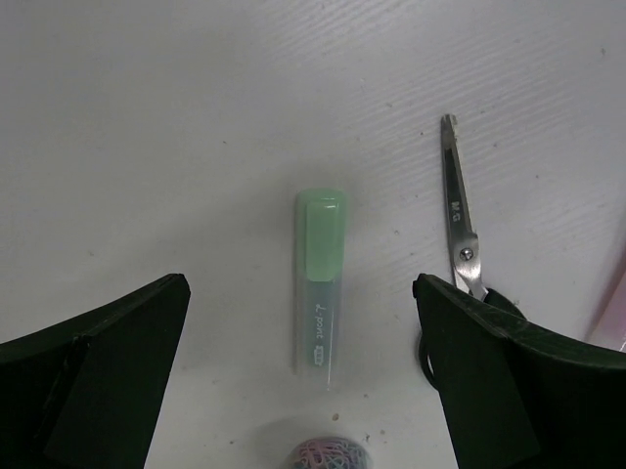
Relative to the jaws, the side-to-side position of the pink highlighter at (609, 332) is 6.8 in right.
The depth of the black-handled scissors is 7.9 in.
The straight-line distance between the gripper tips and the green highlighter at (320, 207) is 1.8 in.
Depth-wise, along the approach, the pink highlighter at (609, 332) lies in front of the fingers by 0.5 in.
I need to move sideways to line up with the black-handled scissors, and the move is 3.3 in right.
